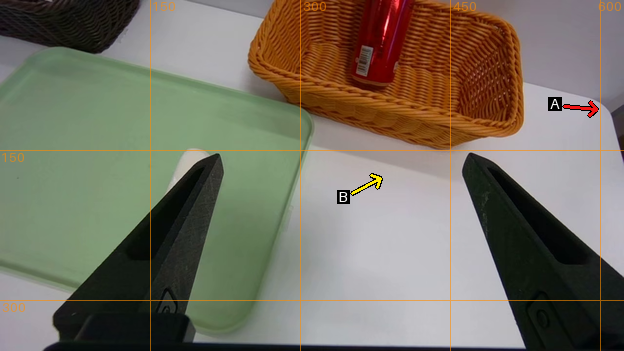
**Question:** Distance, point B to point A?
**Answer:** Roughly 364 mm.

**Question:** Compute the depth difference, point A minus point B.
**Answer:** Roughly 87 mm.

